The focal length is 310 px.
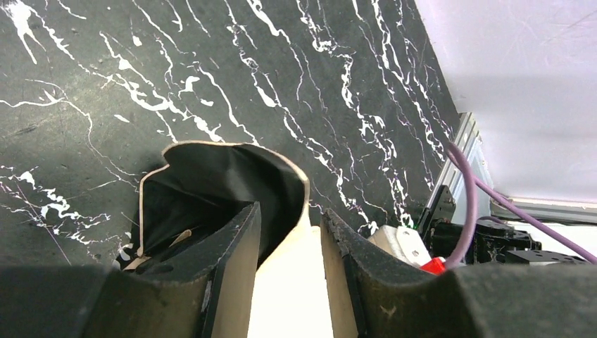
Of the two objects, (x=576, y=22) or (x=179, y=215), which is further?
(x=576, y=22)

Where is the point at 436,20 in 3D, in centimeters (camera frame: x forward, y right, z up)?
(51.3, 24.4, 25.7)

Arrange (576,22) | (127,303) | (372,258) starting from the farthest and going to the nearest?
1. (576,22)
2. (372,258)
3. (127,303)

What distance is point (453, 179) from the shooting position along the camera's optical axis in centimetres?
59.3

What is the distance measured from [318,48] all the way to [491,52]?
1.157ft

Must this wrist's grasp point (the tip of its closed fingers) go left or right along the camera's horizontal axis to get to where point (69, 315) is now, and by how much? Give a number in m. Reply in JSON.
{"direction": "left", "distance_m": 0.020}

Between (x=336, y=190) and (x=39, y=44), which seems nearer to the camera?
(x=39, y=44)

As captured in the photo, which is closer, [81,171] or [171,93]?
[81,171]

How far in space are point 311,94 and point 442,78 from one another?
0.346m

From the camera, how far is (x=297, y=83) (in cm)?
32.8

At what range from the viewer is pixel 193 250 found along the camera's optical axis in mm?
87

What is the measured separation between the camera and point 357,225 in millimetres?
402

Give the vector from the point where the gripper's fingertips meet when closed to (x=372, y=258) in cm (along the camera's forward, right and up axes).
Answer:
(-6.9, 2.3, -0.5)

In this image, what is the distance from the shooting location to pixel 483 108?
60.0cm

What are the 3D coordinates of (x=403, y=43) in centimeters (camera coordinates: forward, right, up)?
(46.5, 16.9, 19.8)

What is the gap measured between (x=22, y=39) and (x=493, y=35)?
595 mm

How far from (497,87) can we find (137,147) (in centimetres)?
60.5

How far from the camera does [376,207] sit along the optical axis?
16.92 inches

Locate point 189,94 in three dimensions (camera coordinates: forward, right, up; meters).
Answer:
(0.251, -0.085, 0.065)

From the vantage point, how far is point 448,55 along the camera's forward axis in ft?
1.798

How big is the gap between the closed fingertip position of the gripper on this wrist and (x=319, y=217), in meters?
0.210

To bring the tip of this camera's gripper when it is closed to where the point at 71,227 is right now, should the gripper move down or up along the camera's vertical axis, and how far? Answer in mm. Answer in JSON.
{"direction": "down", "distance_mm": 19}

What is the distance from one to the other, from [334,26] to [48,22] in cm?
28.1

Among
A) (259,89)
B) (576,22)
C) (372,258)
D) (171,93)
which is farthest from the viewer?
(576,22)

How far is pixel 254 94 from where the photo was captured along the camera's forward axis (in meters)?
0.293

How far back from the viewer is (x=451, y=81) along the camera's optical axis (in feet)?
1.886

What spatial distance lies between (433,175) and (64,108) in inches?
20.89
